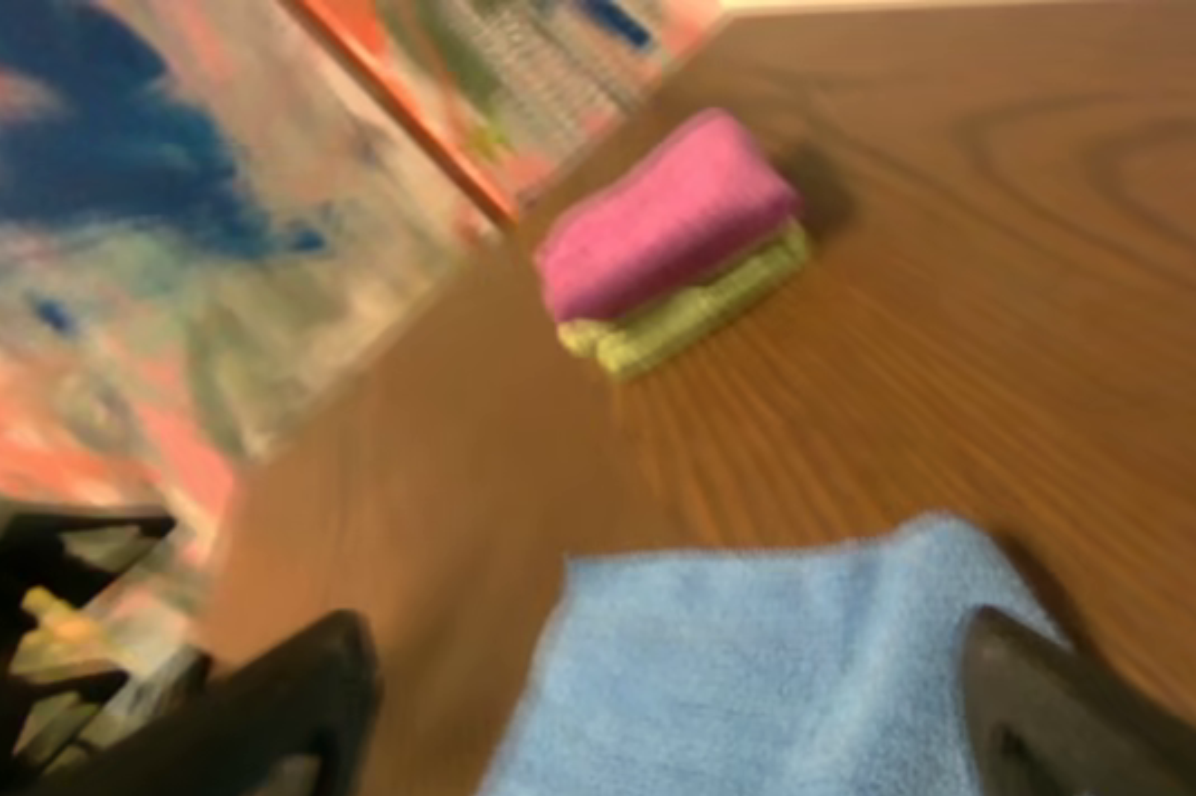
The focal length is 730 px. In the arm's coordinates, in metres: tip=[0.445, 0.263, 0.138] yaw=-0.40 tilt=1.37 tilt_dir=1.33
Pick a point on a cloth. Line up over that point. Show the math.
Cloth: pixel (796, 674)
Going straight down, the gripper lands: below the image
Offset right in the image ≈ -0.048 m
Offset up in the image ≈ 0.081 m
Image right, in the arm's axes = (cos(yaw), sin(yaw)) = (cos(-0.40), sin(-0.40)) = (0.921, -0.389)
Image up, in the arm's axes = (-sin(yaw), cos(yaw)) = (0.389, 0.921)
Move = offset right × image right + offset up × image up = -0.048 × (0.921, -0.389) + 0.081 × (0.389, 0.921) = (-0.013, 0.093) m
Goal = tip + move = (0.445, 0.263) + (-0.013, 0.093) = (0.432, 0.356) m
Length of the move = √((-0.013)² + 0.093²) = 0.094 m
Lined up before moving (within 0.02 m)? 0.094 ≥ 0.02, so no
